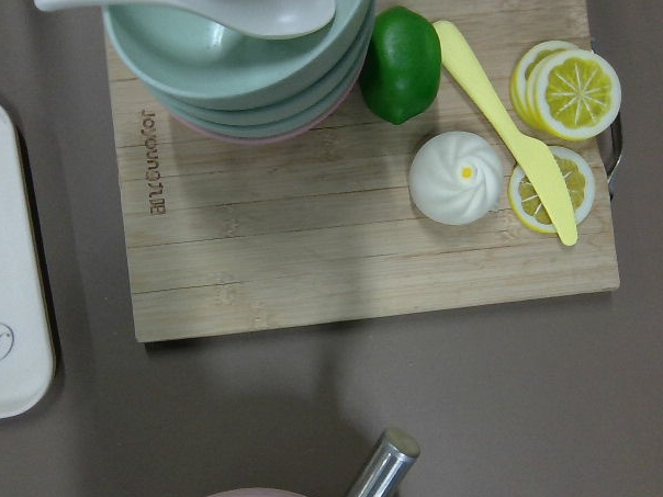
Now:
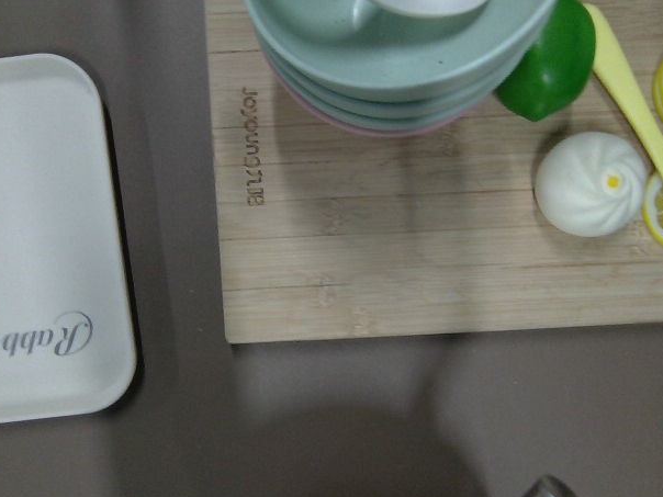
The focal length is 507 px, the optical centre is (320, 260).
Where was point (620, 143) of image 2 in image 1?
[475, 139]
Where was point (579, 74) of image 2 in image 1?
[428, 80]
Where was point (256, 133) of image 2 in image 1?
[155, 150]
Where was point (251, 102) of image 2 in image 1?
[150, 123]
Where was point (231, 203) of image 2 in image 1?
[135, 214]
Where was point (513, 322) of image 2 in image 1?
[400, 307]
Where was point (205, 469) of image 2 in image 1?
[126, 465]
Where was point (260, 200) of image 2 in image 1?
[162, 209]
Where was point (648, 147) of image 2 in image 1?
[507, 143]
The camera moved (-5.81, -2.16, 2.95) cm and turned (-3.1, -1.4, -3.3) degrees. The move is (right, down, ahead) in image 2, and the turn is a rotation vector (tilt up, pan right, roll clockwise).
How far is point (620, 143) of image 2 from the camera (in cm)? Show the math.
Same point in image 1: (475, 139)
Lens distortion: small
Corrected for the turn = (475, 139) rotated by (3.1, 1.4, 3.3) degrees = (499, 118)
Disparity in x = 499 - 620 = -121 px
Pixels from centre = 499 - 320 = 179 px
Depth = (focal length * move right - pixels from centre * move ahead) / disparity = (507 * (-5.81) - 179 * 2.95) / (-121) = (-2945.67 - 528.05) / (-121) = -3473.72 / (-121) = 28.7 cm
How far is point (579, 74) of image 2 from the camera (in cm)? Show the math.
Same point in image 1: (428, 80)
Lens distortion: small
Corrected for the turn = (428, 80) rotated by (3.1, 1.4, 3.3) degrees = (455, 54)
Disparity in x = 455 - 579 = -124 px
Pixels from centre = 455 - 320 = 135 px
Depth = (focal length * move right - pixels from centre * move ahead) / disparity = (507 * (-5.81) - 135 * 2.95) / (-124) = (-2945.67 - 398.25) / (-124) = -3343.92 / (-124) = 27.0 cm
